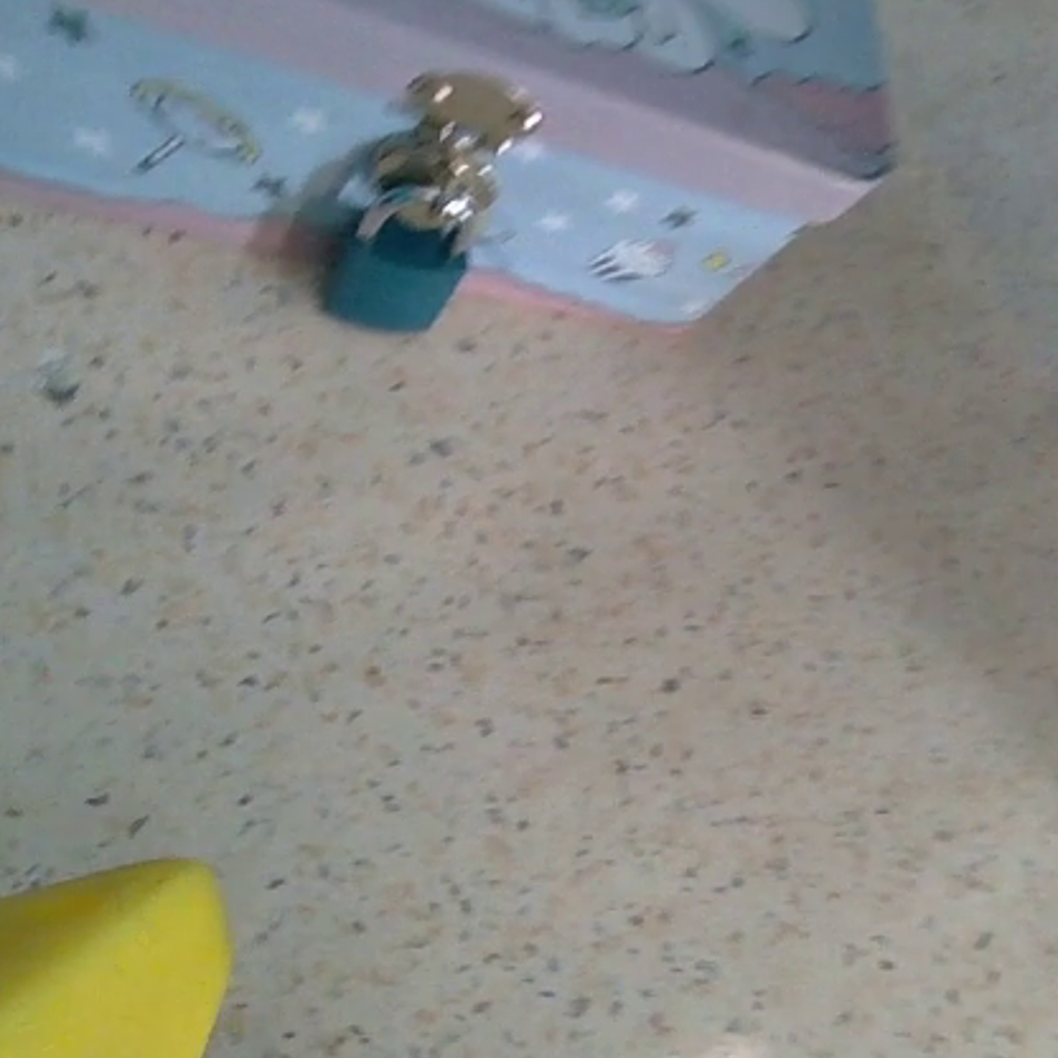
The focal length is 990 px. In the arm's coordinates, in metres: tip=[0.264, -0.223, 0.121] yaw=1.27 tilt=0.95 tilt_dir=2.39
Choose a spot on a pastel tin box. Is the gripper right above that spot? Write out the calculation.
Pastel tin box: at (186, 85)
Spot straight below the gripper: (367, 909)
Gap right in the image ≈ -0.057 m
Gap up in the image ≈ 0.125 m
Image right, in the arm's axes = (cos(yaw), sin(yaw)) = (cos(1.27), sin(1.27)) = (0.296, 0.955)
Image up, in the arm's axes = (-sin(yaw), cos(yaw)) = (-0.955, 0.296)
Move = gap right · image right + gap up · image up = -0.057 · (0.296, 0.955) + 0.125 · (-0.955, 0.296) = (-0.136, -0.017) m
Goal = tip + move = (0.264, -0.223) + (-0.136, -0.017) = (0.128, -0.240) m
Length of the move = √((-0.136)² + (-0.017)²) = 0.137 m
Lined up (within 0.02 m)? 0.137 ≥ 0.02, so no
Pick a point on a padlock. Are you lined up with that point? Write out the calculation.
Padlock: at (405, 250)
Spot straight below the gripper: (367, 909)
Gap right in the image ≈ -0.015 m (measured in the arm's xy plane; from this camera angle, the point appears right of the landing spot)
Gap up in the image ≈ 0.121 m
Image right, in the arm's axes = (cos(yaw), sin(yaw)) = (cos(1.27), sin(1.27)) = (0.296, 0.955)
Image up, in the arm's axes = (-sin(yaw), cos(yaw)) = (-0.955, 0.296)
Move = gap right · image right + gap up · image up = -0.015 · (0.296, 0.955) + 0.121 · (-0.955, 0.296) = (-0.120, 0.021) m
Goal = tip + move = (0.264, -0.223) + (-0.120, 0.021) = (0.144, -0.202) m
Length of the move = √((-0.120)² + 0.021²) = 0.122 m
Lined up (within 0.02 m)? 0.122 ≥ 0.02, so no
